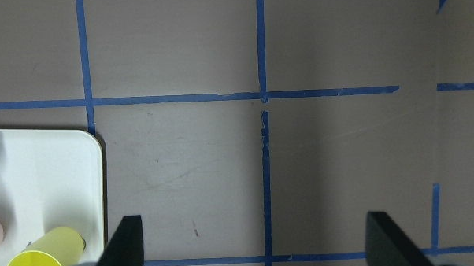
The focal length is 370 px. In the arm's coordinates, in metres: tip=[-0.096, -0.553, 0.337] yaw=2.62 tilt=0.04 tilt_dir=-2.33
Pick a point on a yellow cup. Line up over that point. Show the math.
Yellow cup: at (58, 249)
Going straight down, the gripper lands at: (232, 114)
Gap right in the image ≈ -0.224 m
Gap up in the image ≈ -0.160 m
Image right, in the arm's axes = (cos(yaw), sin(yaw)) = (cos(2.62), sin(2.62)) = (-0.867, 0.498)
Image up, in the arm's axes = (-sin(yaw), cos(yaw)) = (-0.498, -0.867)
Move = gap right × image right + gap up × image up = -0.224 × (-0.867, 0.498) + (-0.160) × (-0.498, -0.867) = (0.274, 0.027) m
New position = tip + move = (-0.096, -0.553) + (0.274, 0.027) = (0.178, -0.526) m
Length of the move = √(0.274² + 0.027²) = 0.275 m
Lined up before moving (within 0.02 m)? 0.275 ≥ 0.02, so no
